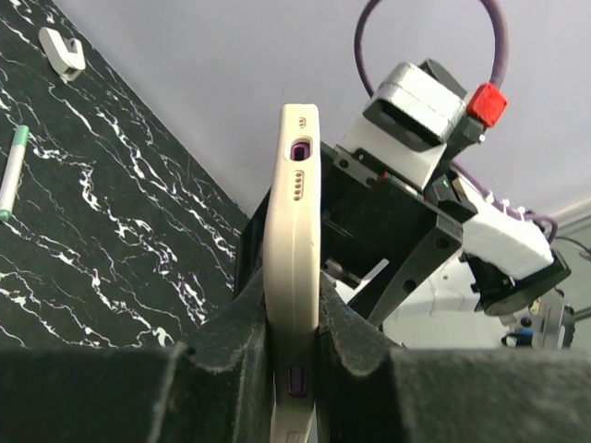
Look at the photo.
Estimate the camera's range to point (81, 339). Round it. Approximately 39 cm.
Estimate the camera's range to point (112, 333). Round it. Approximately 42 cm.
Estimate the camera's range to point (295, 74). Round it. Approximately 66 cm.
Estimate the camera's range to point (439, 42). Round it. Approximately 61 cm.
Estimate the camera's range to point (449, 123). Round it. Approximately 20 cm.
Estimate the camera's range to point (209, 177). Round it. Approximately 73 cm.
